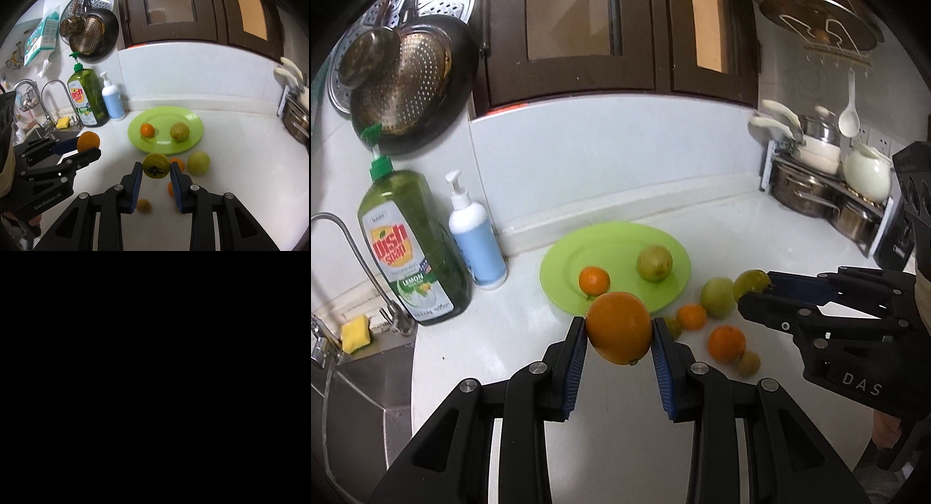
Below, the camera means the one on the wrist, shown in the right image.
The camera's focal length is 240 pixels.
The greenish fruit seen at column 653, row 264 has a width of 48 millimeters.
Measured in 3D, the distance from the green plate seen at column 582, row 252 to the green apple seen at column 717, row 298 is 227 millimeters.
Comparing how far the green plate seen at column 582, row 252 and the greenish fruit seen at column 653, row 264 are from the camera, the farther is the green plate.
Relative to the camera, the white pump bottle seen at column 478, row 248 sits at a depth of 289 millimeters.
